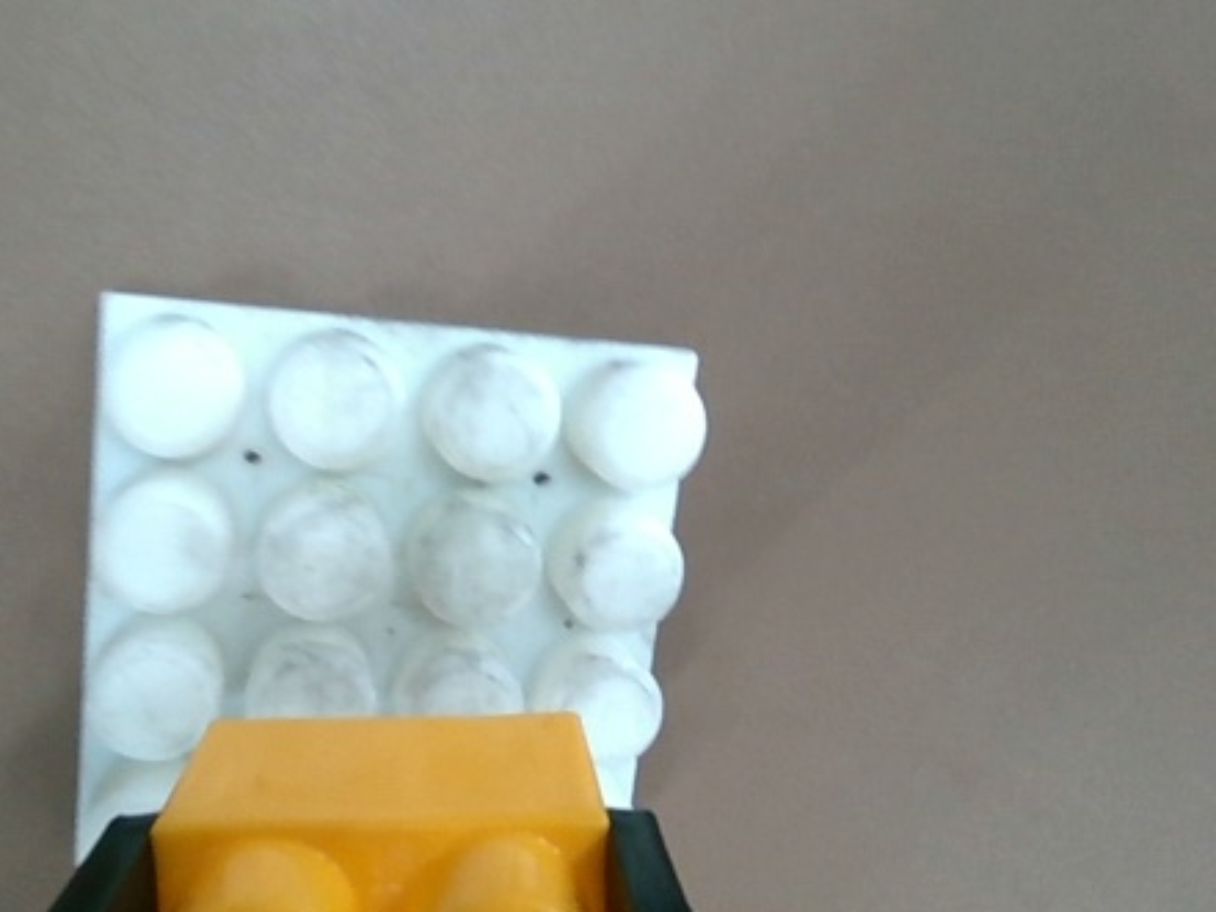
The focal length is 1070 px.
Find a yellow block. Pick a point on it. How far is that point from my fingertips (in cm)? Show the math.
Where the fingertips would meet: pixel (385, 859), depth ≈ 16.4 cm
Yellow block: pixel (362, 872), depth ≈ 14.2 cm
Ahead = object depth − fingertip depth = 14.2 − 16.4 = -2.2 cm
Right of the fingertips ≈ -0.2 cm
Down from the fingertips ≈ -0.7 cm
Total distance = √(ahead² + right² + down²) = √((-2.2)² + (-0.2)² + (-0.7)²) = 2.3 cm
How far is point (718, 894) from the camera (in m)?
0.268
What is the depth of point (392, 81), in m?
0.222
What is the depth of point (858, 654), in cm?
26.4
